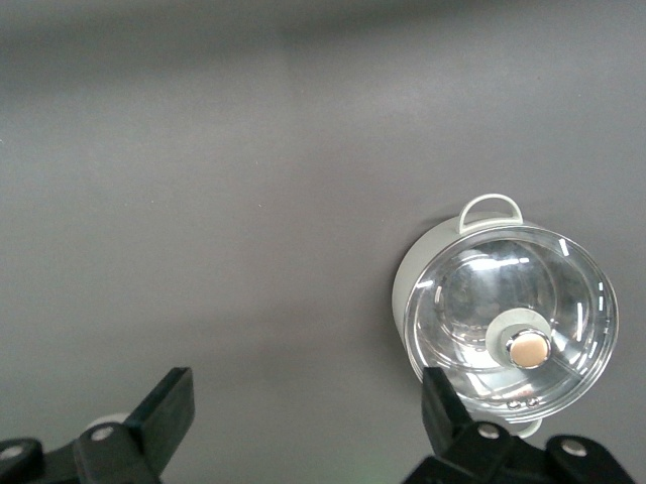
- Tell me the distance from the camera to the round knob at (529, 349). A rough figure will do. Spell it out.
- fifteen inches
- distance point (180, 310) and the round knob at (529, 349)
A rough figure will do. Spell it out.
- nineteen inches
- Estimate the camera's range to point (180, 310). A rough figure will do. Spell it out.
- twenty-four inches
- Estimate the distance from the camera to point (371, 202). A rough figure will do. Spell it out.
- twenty-two inches
- In this image, is point (369, 291) over 10 inches away from the camera? Return a boolean.
- true
- What distance is there between point (154, 366) and point (604, 229)? A rough figure will do. Spell it out.
- twenty-eight inches
- How far into the scene is point (154, 366), counting from the camera? A rough figure will do. Spell it out.
- twenty-five inches
- Is point (604, 229) less than 9 inches from the camera? Return a boolean.
- false
